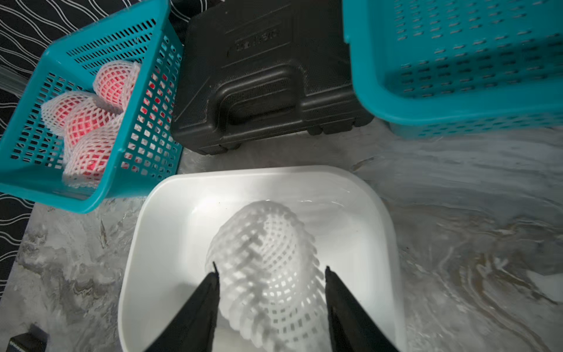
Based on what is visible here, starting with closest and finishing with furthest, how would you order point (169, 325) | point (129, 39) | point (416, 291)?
point (169, 325), point (416, 291), point (129, 39)

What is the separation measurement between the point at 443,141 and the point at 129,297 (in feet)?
1.11

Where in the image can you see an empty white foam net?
[264,244]

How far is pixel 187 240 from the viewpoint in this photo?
25.8cm

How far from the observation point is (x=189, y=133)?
227 mm

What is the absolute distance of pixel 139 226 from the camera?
21.4 cm

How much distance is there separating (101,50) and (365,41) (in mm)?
438

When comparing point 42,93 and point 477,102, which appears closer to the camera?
point 477,102

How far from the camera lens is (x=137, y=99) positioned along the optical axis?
0.681 feet

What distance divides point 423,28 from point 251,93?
0.20 m

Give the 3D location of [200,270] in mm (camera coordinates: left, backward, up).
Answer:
(89, -241, -112)

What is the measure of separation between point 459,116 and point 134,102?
26.3cm

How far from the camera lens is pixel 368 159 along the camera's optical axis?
8.00 inches

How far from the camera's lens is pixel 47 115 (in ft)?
1.18

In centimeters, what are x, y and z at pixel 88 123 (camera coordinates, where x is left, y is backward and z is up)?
(29.4, -31.4, 7.2)

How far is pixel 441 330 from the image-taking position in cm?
15.1

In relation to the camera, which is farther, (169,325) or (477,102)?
(477,102)

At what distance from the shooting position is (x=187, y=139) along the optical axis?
0.774 ft
